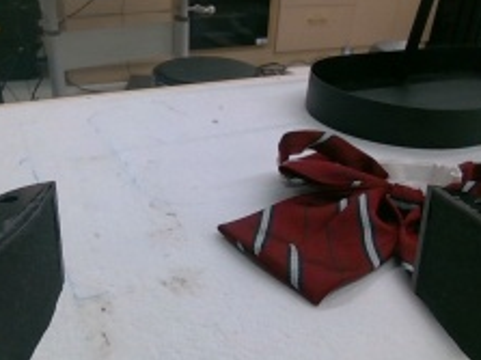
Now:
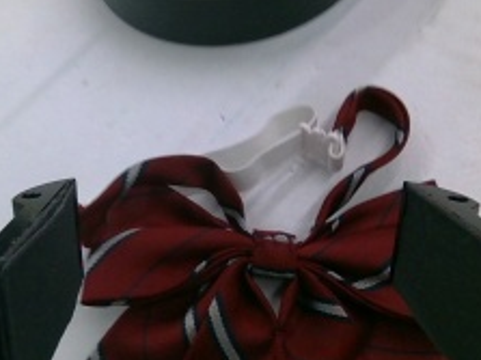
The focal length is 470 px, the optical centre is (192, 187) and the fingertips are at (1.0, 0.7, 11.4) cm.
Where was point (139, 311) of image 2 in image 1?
[306, 197]
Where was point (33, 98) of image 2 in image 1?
[251, 130]
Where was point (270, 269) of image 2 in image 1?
[402, 200]
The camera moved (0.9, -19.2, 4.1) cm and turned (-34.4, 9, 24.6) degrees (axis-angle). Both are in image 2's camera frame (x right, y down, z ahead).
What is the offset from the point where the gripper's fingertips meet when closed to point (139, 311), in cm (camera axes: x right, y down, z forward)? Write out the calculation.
Match in image 1: (306, 197)
Lens distortion: small
Corrected for the turn = (306, 197) rotated by (34.4, -9, -24.6) degrees = (170, -153)
Disparity in y = -153 - 311 = -464 px
Pixels from centre = -153 - 187 = -340 px
Depth = (focal length * move down - pixels from centre * move ahead) / disparity = (470 * (-19.2) - (-340) * 4.1) / (-464) = (-9024 - (-1394)) / (-464) = -7630 / (-464) = 16.4 cm
Right of the camera = (x - centre x) * depth / focal length = (139 - 192) * 16.4 / 470 = -1.8 cm
Down from the camera = (y - centre y) * depth / focal length = (311 - 187) * 16.4 / 470 = 4.3 cm
From the fingertips = (right, down, depth) - fingertips = (-1.8, 4.3, 16.4) - (1.0, 0.7, 11.4) = (-2.8, 3.6, 5.0) cm
Between the fingers? no
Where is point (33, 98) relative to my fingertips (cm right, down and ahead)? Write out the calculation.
Match in image 1: (251, 130)
Lens distortion: small
Corrected for the turn = (251, 130) rotated by (34.4, -9, -24.6) degrees = (70, -225)
Disparity in y = -225 - 98 = -323 px
Pixels from centre = -225 - 187 = -412 px
Depth = (focal length * move down - pixels from centre * move ahead) / disparity = (470 * (-19.2) - (-412) * 4.1) / (-323) = (-9024 - (-1689.2)) / (-323) = -7334.8 / (-323) = 22.7 cm
Right of the camera = (x - centre x) * depth / focal length = (33 - 192) * 22.7 / 470 = -7.7 cm
Down from the camera = (y - centre y) * depth / focal length = (98 - 187) * 22.7 / 470 = -4.3 cm
From the fingertips = (right, down, depth) - fingertips = (-7.7, -4.3, 22.7) - (1.0, 0.7, 11.4) = (-8.7, -5.0, 11.3) cm
Between the fingers? no
